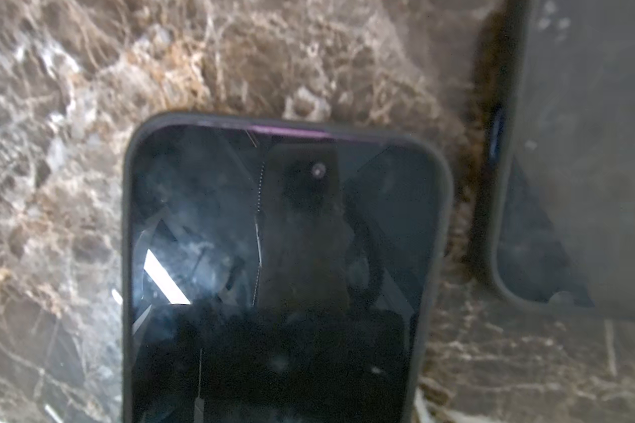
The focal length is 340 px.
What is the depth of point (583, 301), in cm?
7.8
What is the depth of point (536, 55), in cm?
7.0
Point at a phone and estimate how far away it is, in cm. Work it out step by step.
Location: (279, 357)
Edges: (123, 338), (423, 341)
Span in the image = sqrt((423 - 123)^2 + (341 - 338)^2) = 300 px
Actual span ≈ 7.5 cm
Depth = focal length * actual span / span in the image = 340 * 7.5 / 300 = 8.5 cm
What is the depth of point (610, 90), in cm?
7.0
